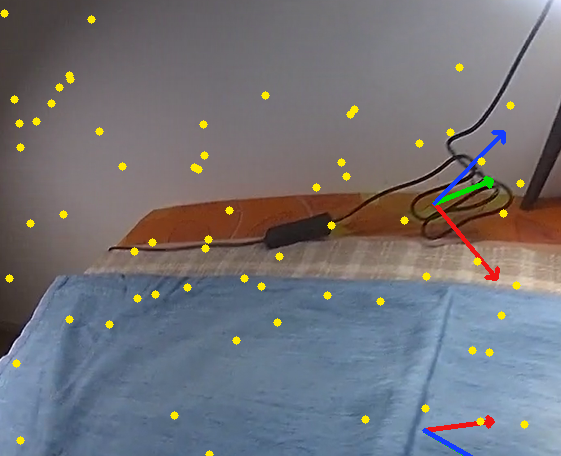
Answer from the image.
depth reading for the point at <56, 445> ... 355 mm
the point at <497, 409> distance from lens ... 240 mm
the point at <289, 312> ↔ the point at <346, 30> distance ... 249 mm
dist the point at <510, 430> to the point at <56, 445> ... 342 mm
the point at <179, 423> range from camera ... 335 mm
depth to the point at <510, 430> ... 226 mm
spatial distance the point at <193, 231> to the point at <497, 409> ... 416 mm
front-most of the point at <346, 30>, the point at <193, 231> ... the point at <346, 30>
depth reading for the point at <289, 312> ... 395 mm
